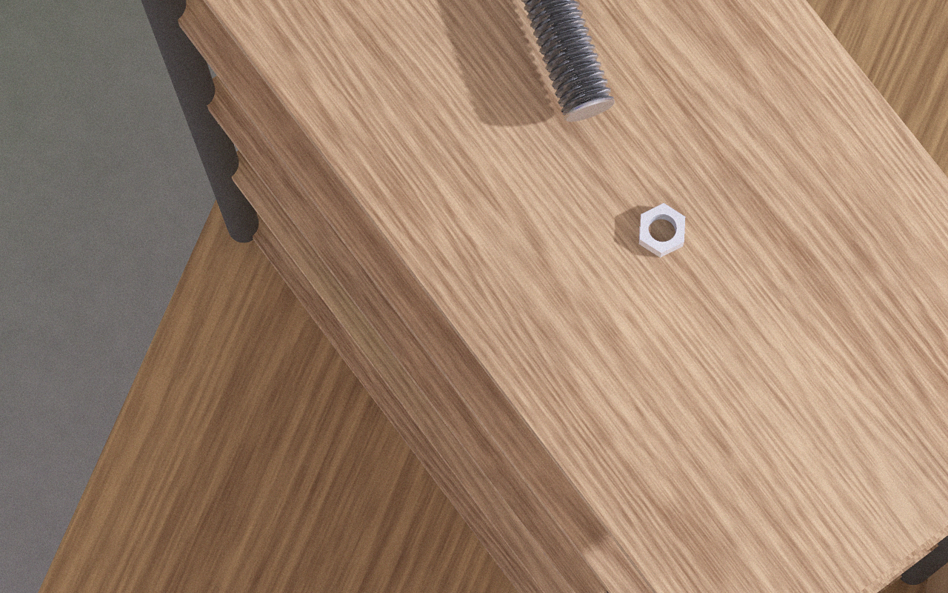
Input: Camera-to-spot at (x=462, y=509) range? Give it in meters.
Output: Somewhere near 1.72 m.
Input: What's the depth of the nut at (x=666, y=215) in this frame? Give it in meters.
Output: Somewhere near 1.16 m.
Input: Which is closer: the spot at (x=895, y=101), the spot at (x=352, y=105)?
Output: Looks like the spot at (x=352, y=105).
Input: Where along the depth axis is the spot at (x=734, y=184), counting from the camera? Give it in meters.
Output: The spot at (x=734, y=184) sits about 1.17 m away.
Input: I need to know which is nearer the camera, the spot at (x=186, y=41) or the spot at (x=940, y=430).
Output: The spot at (x=940, y=430).
Input: Say the depth of the spot at (x=455, y=408). Give it in meters.
Output: Depth: 1.44 m.
